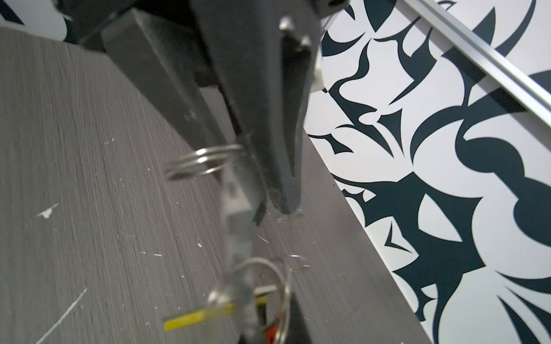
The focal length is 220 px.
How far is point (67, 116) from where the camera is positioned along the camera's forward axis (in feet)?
1.089

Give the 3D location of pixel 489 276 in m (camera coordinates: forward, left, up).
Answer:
(0.464, -0.448, -0.205)

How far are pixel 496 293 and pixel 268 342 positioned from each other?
0.630 metres

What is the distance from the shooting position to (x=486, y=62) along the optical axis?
0.437 meters

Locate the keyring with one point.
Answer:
(237, 227)

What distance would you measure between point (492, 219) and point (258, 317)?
594 mm

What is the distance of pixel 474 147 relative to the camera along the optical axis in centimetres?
47.6

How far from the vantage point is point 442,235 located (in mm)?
517

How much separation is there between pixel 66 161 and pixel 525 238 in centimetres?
78.3

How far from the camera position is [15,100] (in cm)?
30.4

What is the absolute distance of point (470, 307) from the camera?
1.595 feet

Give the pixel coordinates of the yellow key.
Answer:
(200, 316)

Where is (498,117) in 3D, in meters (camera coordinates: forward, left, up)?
(0.449, -0.444, 0.101)

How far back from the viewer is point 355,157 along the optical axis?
25.95 inches

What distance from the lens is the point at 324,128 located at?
0.729 m

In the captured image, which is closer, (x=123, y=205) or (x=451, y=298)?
(x=123, y=205)

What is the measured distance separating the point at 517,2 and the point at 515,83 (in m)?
0.144

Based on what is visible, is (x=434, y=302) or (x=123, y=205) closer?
(x=123, y=205)

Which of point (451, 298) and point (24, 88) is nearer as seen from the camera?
point (24, 88)
